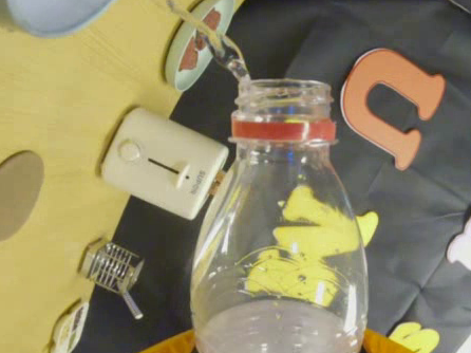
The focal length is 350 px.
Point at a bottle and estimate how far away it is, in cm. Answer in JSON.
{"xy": [279, 263], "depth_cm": 9.2}
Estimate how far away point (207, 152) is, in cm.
46.8
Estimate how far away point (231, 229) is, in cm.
9.7
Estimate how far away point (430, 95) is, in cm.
92.7
